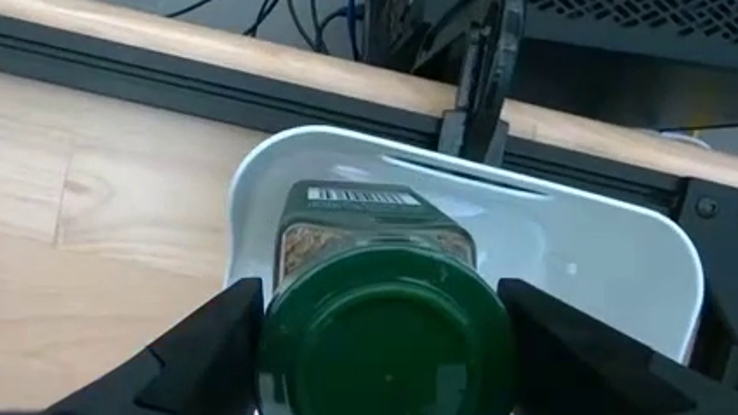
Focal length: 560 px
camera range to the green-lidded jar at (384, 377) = 9.1 cm
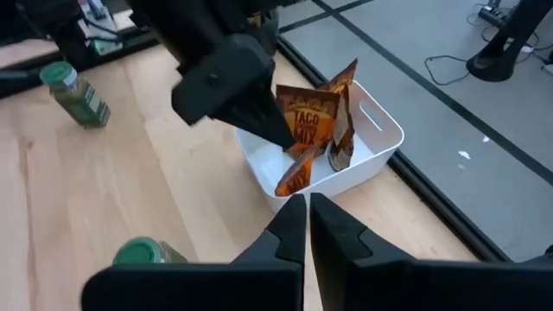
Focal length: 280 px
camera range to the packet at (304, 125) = 38.9 cm
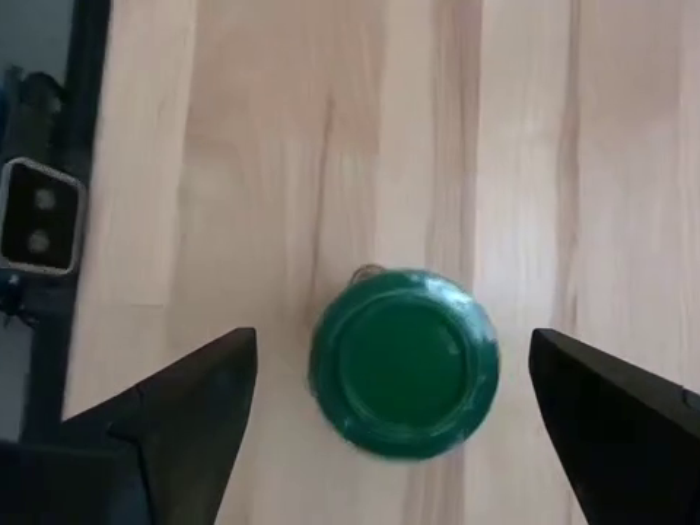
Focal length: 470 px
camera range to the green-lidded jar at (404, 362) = 11.0 cm
